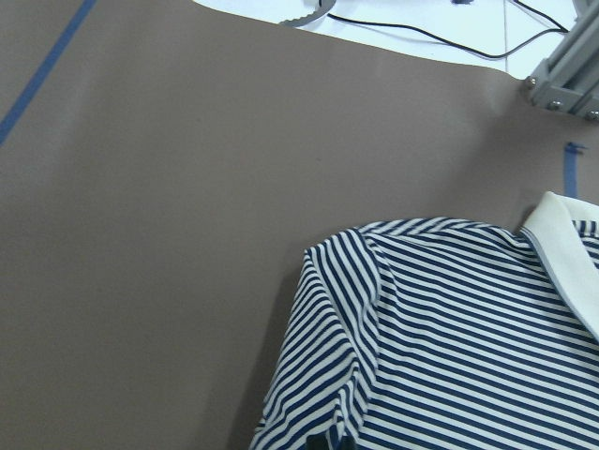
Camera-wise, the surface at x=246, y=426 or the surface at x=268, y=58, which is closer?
The surface at x=246, y=426

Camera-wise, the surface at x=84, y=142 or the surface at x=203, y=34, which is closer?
The surface at x=84, y=142

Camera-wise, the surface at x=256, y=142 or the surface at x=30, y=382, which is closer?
The surface at x=30, y=382

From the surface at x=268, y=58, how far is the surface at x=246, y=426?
26.6 cm

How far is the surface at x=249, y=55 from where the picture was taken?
34.6 cm

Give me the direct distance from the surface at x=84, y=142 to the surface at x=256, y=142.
11.5 cm

